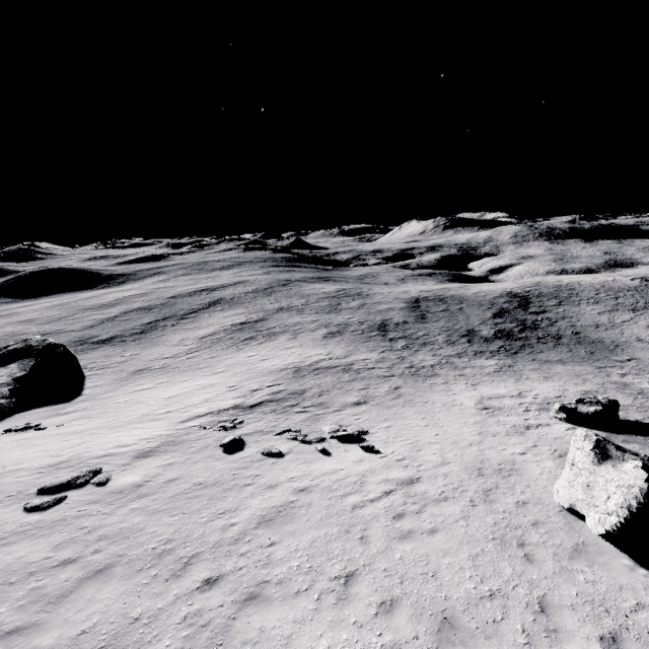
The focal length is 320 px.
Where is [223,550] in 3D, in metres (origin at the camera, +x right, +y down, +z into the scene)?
(-2.72, 6.08, 8.74)

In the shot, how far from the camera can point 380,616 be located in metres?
6.72

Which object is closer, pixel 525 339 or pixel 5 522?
pixel 5 522

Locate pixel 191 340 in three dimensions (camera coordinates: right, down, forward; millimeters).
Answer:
(-20637, 2432, 50219)

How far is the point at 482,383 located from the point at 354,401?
11600 millimetres

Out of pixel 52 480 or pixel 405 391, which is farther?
pixel 405 391

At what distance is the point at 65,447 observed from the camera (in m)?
16.7

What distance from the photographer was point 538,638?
621 cm

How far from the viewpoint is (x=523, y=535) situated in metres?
8.84

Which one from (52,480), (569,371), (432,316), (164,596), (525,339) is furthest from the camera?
(432,316)

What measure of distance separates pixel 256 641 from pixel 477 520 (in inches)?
261

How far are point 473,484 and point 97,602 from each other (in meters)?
11.2

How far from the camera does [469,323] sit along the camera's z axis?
155 feet

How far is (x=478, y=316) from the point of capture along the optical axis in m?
50.3

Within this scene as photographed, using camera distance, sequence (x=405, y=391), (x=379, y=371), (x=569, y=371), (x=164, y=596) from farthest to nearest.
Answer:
1. (x=569, y=371)
2. (x=379, y=371)
3. (x=405, y=391)
4. (x=164, y=596)

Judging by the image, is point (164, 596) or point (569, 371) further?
point (569, 371)

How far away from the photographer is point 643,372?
31719mm

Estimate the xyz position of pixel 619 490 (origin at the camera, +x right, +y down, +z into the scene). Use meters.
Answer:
(7.43, 4.18, 8.18)

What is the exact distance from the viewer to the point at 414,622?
6.57m

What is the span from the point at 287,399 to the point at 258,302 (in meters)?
48.2

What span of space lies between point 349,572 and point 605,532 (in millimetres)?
6537

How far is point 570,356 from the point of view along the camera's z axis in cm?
3597

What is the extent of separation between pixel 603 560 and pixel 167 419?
21.2 m
